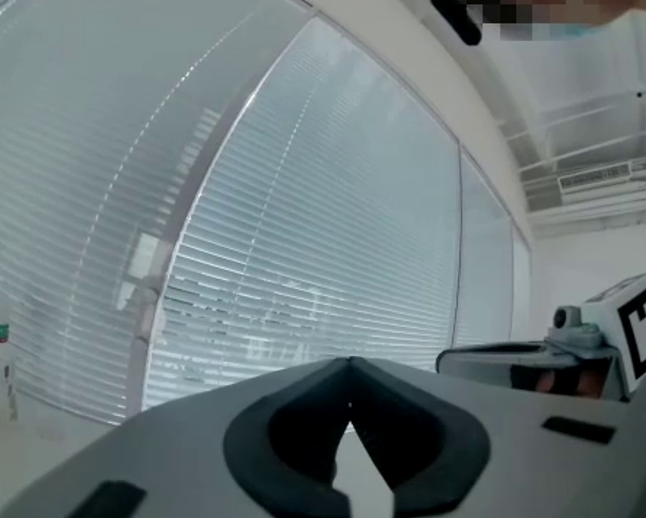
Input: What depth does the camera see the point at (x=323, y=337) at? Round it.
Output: around 23 inches
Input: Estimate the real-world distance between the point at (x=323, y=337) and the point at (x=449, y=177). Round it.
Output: around 42 inches
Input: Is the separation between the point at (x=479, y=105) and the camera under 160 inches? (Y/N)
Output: Y
